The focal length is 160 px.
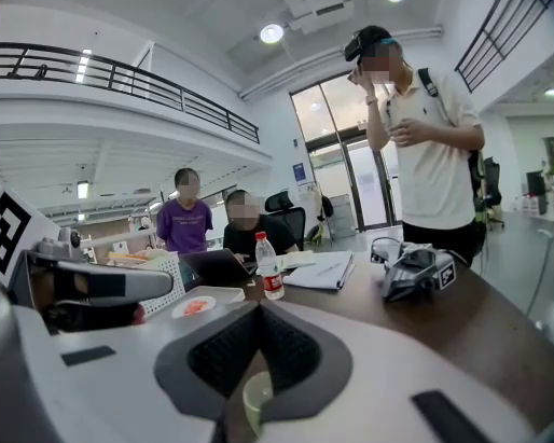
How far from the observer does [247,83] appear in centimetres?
387.5

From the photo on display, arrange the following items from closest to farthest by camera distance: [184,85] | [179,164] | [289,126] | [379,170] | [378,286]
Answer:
1. [378,286]
2. [184,85]
3. [179,164]
4. [379,170]
5. [289,126]

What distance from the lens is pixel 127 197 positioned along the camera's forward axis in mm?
1397

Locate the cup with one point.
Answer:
(255, 401)

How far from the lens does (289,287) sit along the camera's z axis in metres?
0.571

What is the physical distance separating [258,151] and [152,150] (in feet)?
7.810

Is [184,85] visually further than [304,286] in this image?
Yes

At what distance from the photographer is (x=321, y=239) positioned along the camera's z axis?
11.831 ft

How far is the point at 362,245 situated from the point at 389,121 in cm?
276.1

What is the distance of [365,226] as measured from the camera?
387.5 centimetres

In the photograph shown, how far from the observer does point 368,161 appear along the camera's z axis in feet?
12.035

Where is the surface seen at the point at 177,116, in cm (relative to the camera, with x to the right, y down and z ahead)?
(-141.4, -152.6, 184.8)

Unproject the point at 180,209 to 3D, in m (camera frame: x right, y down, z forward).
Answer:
(-0.719, -0.088, 1.090)

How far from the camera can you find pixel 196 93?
254.4 centimetres

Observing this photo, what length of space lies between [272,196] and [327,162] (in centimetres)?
306.7

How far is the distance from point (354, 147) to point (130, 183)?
5.418 meters

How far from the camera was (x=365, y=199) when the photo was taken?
12.493 feet
